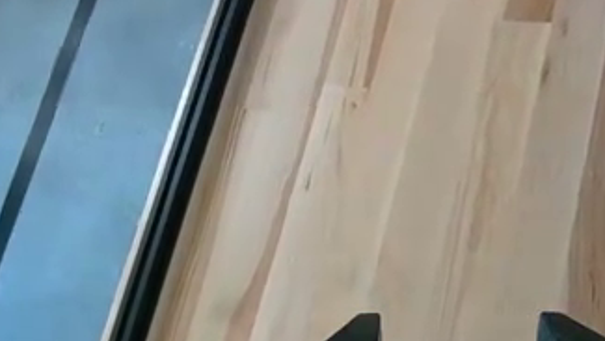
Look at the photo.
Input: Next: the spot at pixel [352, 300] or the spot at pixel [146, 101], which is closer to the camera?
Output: The spot at pixel [352, 300].
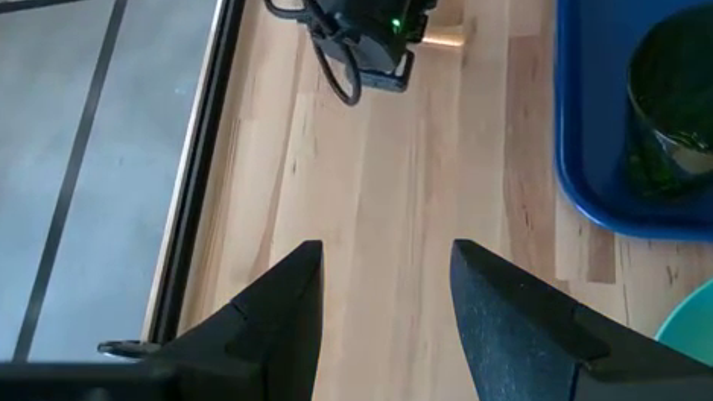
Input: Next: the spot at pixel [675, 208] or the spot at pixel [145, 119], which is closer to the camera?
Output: The spot at pixel [675, 208].
